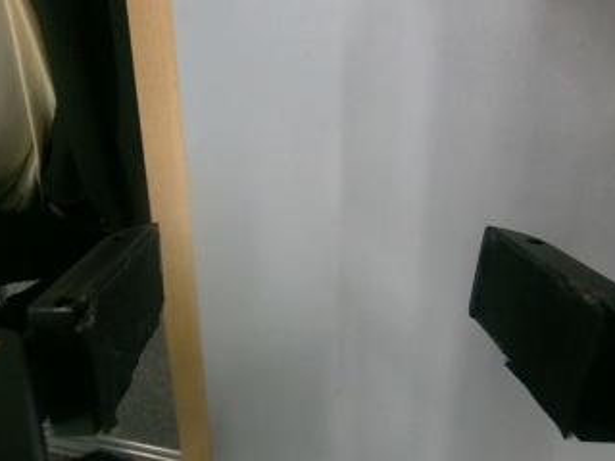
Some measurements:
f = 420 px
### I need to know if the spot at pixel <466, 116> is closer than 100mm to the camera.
no

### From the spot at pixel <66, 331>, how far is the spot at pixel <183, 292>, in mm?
Roughly 175mm.

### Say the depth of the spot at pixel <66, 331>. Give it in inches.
It's 2.4in away.

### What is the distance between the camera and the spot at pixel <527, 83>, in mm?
The camera is 177mm from the spot at pixel <527, 83>.

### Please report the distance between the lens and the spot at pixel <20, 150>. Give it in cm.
About 26.7cm from the camera.

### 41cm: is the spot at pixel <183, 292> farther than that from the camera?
no

